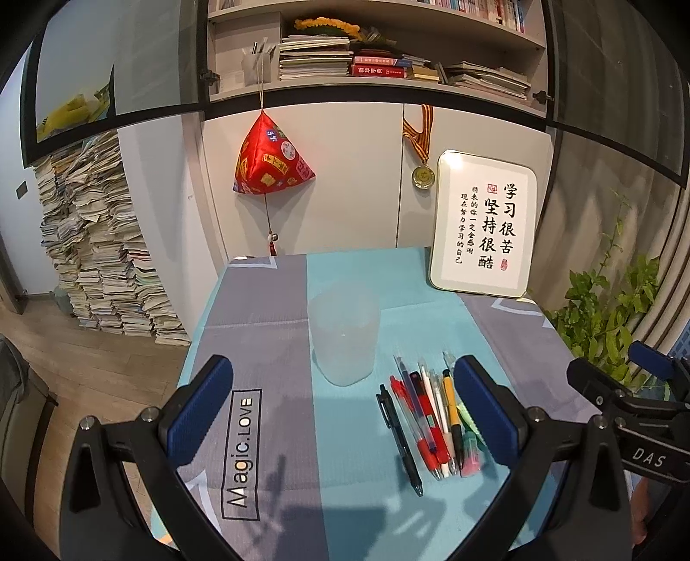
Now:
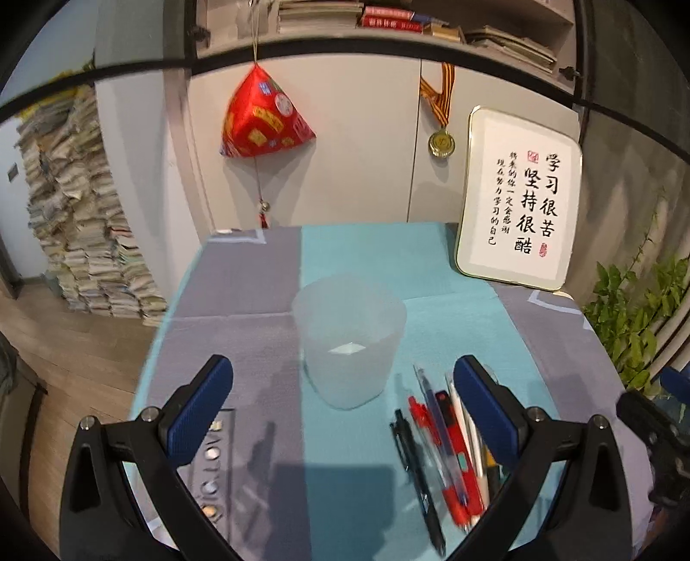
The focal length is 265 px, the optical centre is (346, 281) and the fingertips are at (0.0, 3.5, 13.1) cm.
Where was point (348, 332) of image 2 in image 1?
[344, 329]
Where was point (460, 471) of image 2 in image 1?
[429, 427]
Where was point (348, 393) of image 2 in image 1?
[345, 370]
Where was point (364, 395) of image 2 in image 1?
[358, 375]
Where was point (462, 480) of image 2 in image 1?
[431, 434]
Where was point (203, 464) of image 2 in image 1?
[238, 429]
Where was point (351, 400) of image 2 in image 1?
[348, 378]
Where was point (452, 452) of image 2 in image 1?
[422, 414]
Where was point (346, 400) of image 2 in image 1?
[344, 378]
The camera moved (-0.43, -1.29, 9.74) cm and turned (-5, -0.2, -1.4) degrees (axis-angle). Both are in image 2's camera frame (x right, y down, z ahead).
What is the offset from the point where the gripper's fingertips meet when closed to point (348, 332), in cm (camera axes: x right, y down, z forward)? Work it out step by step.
Same point in image 1: (344, 329)
Lens distortion: small
Corrected for the turn = (344, 329) rotated by (5, 0.2, 1.4) degrees = (344, 305)
Shift in y = 305 - 332 = -27 px
Pixels from centre = 305 - 281 = 24 px
Depth = (focal length · move down - pixels from centre · move ahead) / shift = (265 · (-1.29) - 24 · 9.74) / (-27) = (-341.85 - 233.76) / (-27) = -575.61 / (-27) = 21.3 cm
Right of the camera = (x - centre x) · depth / focal length = (348 - 346) · 21.3 / 265 = 0.2 cm
Down from the camera = (y - centre y) · depth / focal length = (332 - 281) · 21.3 / 265 = 4.1 cm
Offset = (right, down, depth) - fingertips = (0.2, 4.1, 21.3) - (0.0, 3.5, 13.1) = (0.2, 0.6, 8.2) cm
Between the fingers? no
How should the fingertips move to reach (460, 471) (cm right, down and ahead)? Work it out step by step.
Same point in image 1: (429, 427)
Lens distortion: too large to triangulate
Depth by eye ≈ 15.2 cm
Right of the camera ≈ 8.8 cm
Down from the camera ≈ 14.6 cm
Offset = (right, down, depth) - fingertips = (8.8, 14.6, 15.2) - (0.0, 3.5, 13.1) = (8.8, 11.1, 2.1) cm
Between the fingers? no
